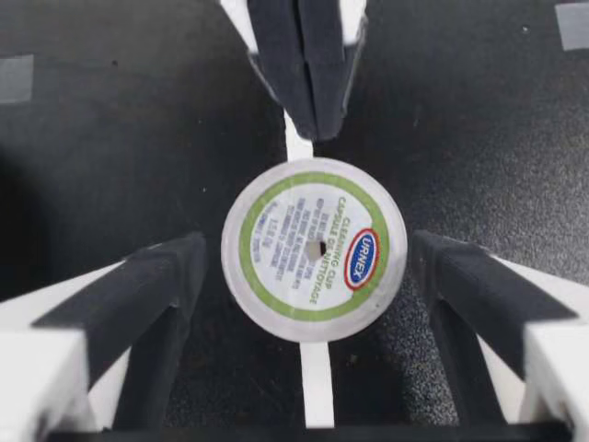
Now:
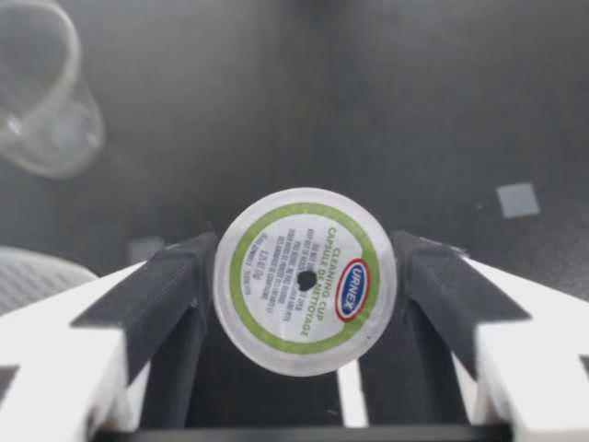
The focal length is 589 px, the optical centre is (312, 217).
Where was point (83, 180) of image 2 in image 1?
out of view
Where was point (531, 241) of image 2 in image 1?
out of view
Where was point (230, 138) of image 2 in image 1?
out of view
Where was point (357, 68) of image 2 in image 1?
out of view
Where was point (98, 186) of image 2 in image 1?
out of view
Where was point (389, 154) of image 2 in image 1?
out of view
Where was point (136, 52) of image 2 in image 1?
out of view
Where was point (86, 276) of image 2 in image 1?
out of view
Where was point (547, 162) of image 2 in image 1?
out of view
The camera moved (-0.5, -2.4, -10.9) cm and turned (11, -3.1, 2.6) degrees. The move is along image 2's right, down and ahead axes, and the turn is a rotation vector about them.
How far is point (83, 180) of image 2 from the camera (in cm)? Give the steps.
Same point in image 1: out of view, so can't triangulate
Depth ~ 36.0 cm
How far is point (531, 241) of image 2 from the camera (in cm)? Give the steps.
Same point in image 1: out of view, so can't triangulate
Depth ~ 31.3 cm
